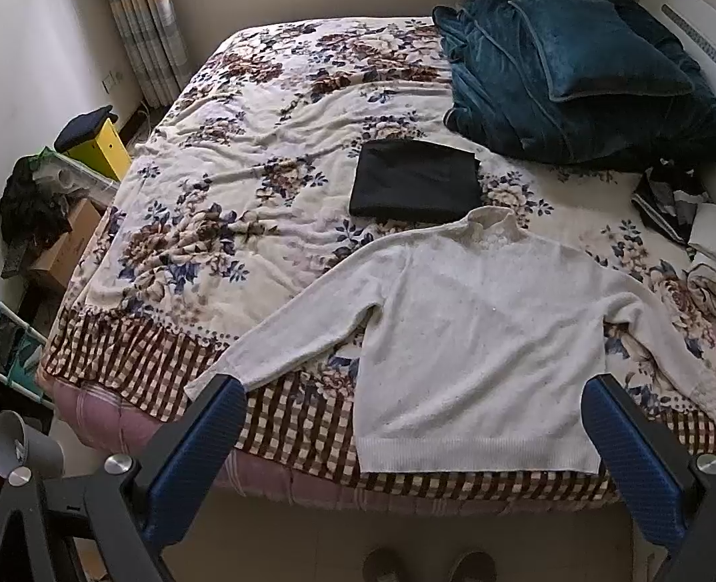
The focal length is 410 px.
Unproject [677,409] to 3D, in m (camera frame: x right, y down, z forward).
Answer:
(0.603, 0.249, 0.582)

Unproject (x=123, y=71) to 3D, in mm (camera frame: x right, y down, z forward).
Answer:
(-1372, -1170, 1755)

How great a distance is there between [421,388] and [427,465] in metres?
0.134

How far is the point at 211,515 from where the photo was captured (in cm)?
99.3

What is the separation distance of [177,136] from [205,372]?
0.837 m

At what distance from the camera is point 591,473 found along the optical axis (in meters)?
0.560

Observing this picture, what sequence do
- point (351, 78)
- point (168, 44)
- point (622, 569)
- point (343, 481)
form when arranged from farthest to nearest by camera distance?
point (168, 44) > point (351, 78) > point (622, 569) > point (343, 481)

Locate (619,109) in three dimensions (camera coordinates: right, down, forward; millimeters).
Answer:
(628, -435, 762)

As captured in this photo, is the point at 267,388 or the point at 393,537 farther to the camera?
the point at 393,537

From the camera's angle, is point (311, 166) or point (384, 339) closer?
point (384, 339)

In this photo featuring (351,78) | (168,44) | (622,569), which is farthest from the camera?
(168,44)

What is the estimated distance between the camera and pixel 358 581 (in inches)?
34.61

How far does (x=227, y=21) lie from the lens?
1.670 meters

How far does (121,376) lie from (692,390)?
1145 millimetres

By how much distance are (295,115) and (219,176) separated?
0.296 meters

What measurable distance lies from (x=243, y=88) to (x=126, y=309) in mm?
846

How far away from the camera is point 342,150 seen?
1002 mm

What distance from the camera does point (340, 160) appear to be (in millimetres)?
984

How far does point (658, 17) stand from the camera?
0.974m

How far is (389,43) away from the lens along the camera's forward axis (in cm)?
126.3

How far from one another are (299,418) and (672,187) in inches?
40.35

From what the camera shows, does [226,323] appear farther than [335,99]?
No

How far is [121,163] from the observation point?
5.392ft
